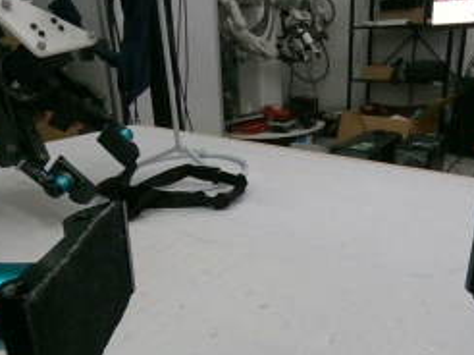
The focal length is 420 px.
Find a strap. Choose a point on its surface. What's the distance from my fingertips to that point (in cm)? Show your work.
Where the fingertips would meet: pixel (289, 229), depth ~ 11.2 cm
Strap: pixel (143, 197), depth ~ 34.5 cm
Ahead = object depth - fingertip depth = 34.5 - 11.2 = 23.3 cm
Right of the fingertips ~ -10.2 cm
Down from the fingertips ~ -1.3 cm
Straight-line distance = sqrt(ahead**2 + right**2 + down**2) = sqrt(23.3**2 + (-10.2)**2 + (-1.3)**2) = 25.5 cm
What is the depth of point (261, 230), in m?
0.316
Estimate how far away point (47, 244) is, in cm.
30.8
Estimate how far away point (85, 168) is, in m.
0.489
